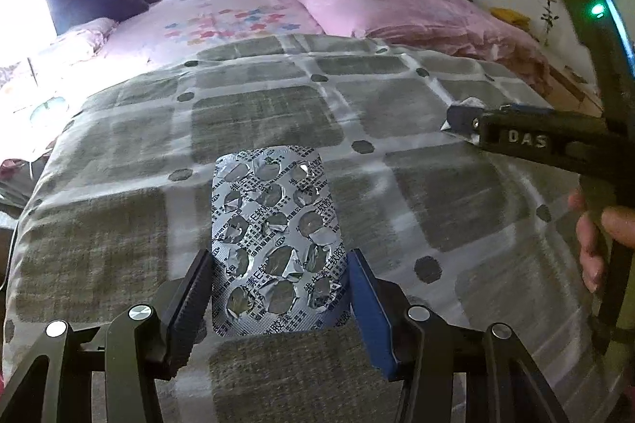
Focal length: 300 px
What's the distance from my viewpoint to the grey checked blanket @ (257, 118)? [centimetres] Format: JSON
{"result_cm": 23.0}
